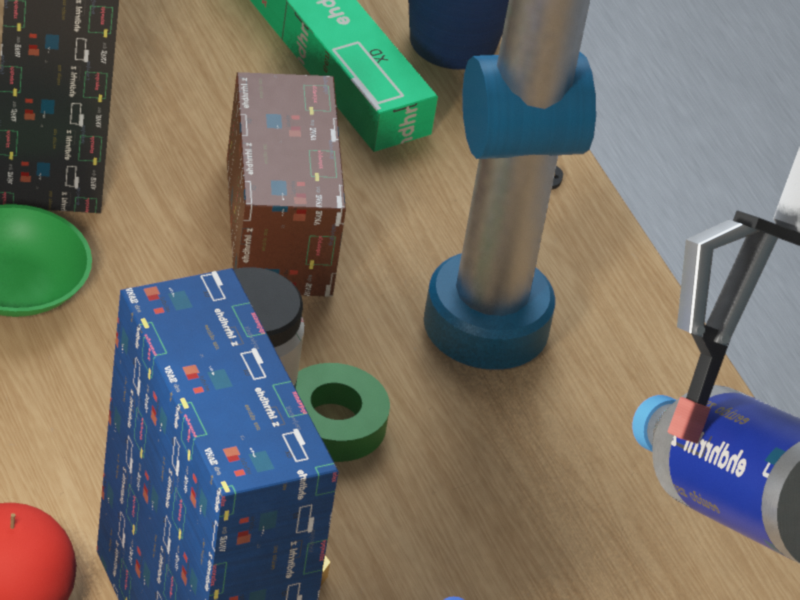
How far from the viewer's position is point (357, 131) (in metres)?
2.38

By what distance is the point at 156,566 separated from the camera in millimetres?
1973

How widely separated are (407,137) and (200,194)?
0.500 feet

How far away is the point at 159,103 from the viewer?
7.803 feet

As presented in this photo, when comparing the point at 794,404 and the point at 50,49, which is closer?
the point at 50,49

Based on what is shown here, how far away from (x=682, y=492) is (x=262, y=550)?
0.796 feet

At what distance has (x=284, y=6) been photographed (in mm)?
2422

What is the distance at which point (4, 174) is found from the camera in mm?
2267

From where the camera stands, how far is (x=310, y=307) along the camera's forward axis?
7.398ft

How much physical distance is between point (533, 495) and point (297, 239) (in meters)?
0.22

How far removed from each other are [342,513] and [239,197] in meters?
0.23

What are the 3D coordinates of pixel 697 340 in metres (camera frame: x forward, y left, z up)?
(1.749, -0.147, -0.020)

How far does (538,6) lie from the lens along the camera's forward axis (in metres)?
2.05

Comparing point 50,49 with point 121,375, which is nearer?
point 121,375

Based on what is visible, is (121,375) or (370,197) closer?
(121,375)

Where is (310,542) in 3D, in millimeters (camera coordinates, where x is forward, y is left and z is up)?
(1892, 48, -129)

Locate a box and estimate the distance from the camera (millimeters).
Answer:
(286, 178), 2225 millimeters

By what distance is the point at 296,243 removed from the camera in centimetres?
222.8
